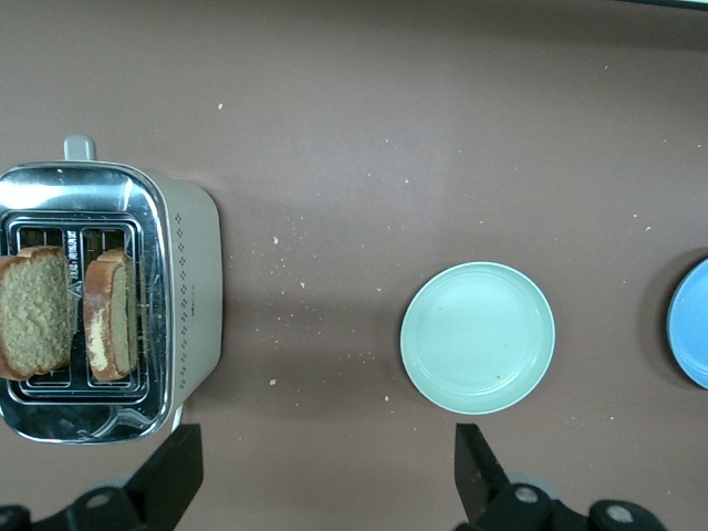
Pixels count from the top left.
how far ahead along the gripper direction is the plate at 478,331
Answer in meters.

0.390 meters

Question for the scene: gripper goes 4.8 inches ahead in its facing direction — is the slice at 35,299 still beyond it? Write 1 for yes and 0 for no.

1

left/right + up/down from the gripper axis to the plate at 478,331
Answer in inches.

Right by 6.6 inches, down by 2.0 inches

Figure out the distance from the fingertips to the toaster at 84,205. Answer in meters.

0.309 meters

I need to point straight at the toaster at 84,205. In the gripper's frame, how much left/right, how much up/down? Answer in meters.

Left by 0.217 meters, up by 0.099 meters

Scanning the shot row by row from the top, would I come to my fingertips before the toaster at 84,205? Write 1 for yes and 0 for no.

0

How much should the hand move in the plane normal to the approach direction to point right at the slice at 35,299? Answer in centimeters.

Left by 25.6 centimeters, up by 2.2 centimeters

